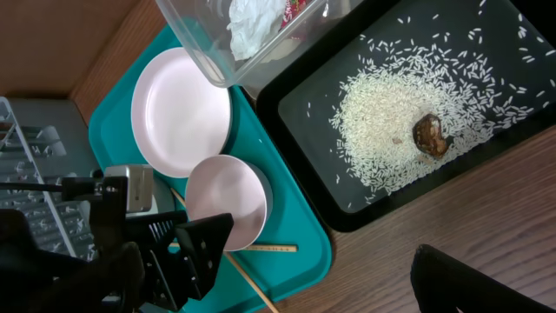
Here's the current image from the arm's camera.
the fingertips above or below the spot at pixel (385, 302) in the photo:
Above
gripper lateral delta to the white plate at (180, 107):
Left by 14.6cm
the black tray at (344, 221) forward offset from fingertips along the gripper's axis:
19.4cm
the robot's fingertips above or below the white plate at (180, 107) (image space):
Below
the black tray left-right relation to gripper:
Right
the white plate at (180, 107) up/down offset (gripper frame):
Down by 3.9cm
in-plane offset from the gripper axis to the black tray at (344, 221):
Right by 7.9cm / down by 13.4cm
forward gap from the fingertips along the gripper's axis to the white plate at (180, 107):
34.3cm
